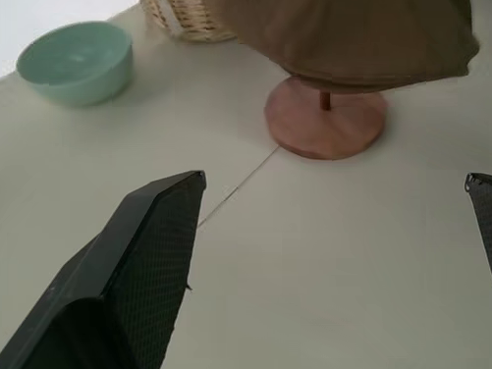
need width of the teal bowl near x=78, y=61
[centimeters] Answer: 13.2 centimeters
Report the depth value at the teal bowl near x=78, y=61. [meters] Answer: 0.507 meters
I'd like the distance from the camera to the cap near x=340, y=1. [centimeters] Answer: 24.4 centimeters
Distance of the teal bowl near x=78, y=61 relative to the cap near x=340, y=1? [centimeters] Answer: 41.0 centimeters
